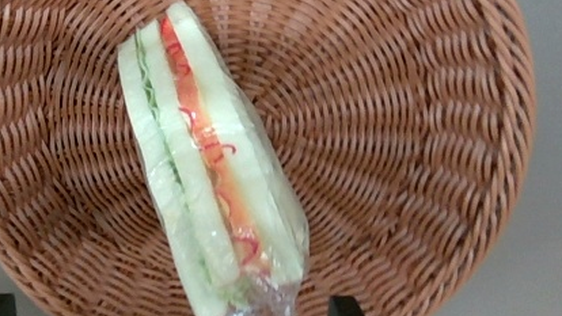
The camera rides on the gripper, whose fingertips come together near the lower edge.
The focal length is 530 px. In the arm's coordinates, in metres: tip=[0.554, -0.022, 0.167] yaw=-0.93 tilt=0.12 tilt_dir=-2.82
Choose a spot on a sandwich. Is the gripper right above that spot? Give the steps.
Sandwich: pixel (209, 176)
Going straight down, the gripper lands at: (190, 224)
Error right in the picture: about 0.008 m
Error up in the picture: about 0.016 m
Picture right, in the arm's axes = (cos(yaw), sin(yaw)) = (cos(-0.93), sin(-0.93)) = (0.598, -0.802)
Picture up, in the arm's axes = (-sin(yaw), cos(yaw)) = (0.802, 0.598)
Move = error right * picture right + error up * picture up = 0.008 * (0.598, -0.802) + 0.016 * (0.802, 0.598) = (0.018, 0.003) m
Goal = tip + move = (0.554, -0.022) + (0.018, 0.003) = (0.572, -0.019) m
Distance to move = sqrt(0.018^2 + 0.003^2) = 0.018 m
Lined up (within 0.02 m)? 0.018 < 0.02, so yes
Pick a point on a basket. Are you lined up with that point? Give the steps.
Basket: pixel (390, 72)
Going straight down, the gripper lands at: (190, 224)
Error right in the picture: about 0.105 m
Error up in the picture: about 0.047 m
Picture right, in the arm's axes = (cos(yaw), sin(yaw)) = (cos(-0.93), sin(-0.93)) = (0.598, -0.802)
Picture up, in the arm's axes = (-sin(yaw), cos(yaw)) = (0.802, 0.598)
Move = error right * picture right + error up * picture up = 0.105 * (0.598, -0.802) + 0.047 * (0.802, 0.598) = (0.100, -0.056) m
Goal = tip + move = (0.554, -0.022) + (0.100, -0.056) = (0.654, -0.078) m
Distance to move = sqrt(0.100^2 + (-0.056)^2) = 0.115 m
Lined up (within 0.02 m)? 0.115 >= 0.02, so no
